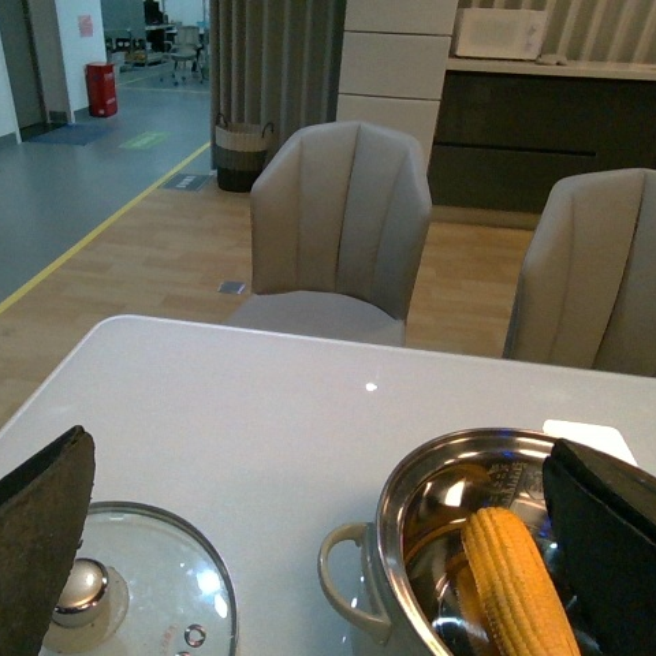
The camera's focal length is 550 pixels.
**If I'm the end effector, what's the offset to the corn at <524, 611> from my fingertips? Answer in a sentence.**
That's 14.0 cm right, 22.4 cm down and 11.4 cm forward.

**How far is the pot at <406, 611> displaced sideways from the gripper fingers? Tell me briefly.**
Just about 7.2 cm right.

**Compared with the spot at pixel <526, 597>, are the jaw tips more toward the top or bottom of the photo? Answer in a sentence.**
The jaw tips are closer to the top edge than the spot at pixel <526, 597>.

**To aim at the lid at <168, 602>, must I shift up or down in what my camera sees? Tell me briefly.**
Down, in its own frame.

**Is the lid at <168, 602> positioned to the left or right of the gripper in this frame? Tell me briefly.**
Left for the lid at <168, 602>.

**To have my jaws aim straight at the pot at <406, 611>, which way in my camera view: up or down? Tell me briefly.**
Down, in the camera frame.

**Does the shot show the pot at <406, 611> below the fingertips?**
Yes.

